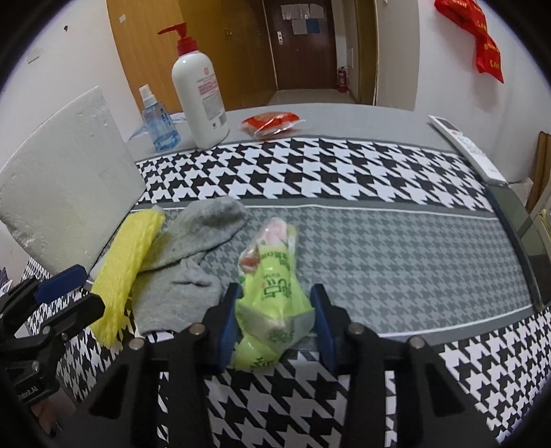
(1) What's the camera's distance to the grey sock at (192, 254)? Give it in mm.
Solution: Estimated at 152 millimetres.
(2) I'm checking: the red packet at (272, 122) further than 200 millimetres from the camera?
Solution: Yes
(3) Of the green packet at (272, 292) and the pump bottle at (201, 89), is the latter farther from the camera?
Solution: Yes
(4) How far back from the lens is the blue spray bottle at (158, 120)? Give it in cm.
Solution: Around 27.5 centimetres.
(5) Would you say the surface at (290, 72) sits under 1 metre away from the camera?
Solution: No
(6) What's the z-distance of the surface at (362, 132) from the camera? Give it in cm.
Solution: About 25.4 centimetres.
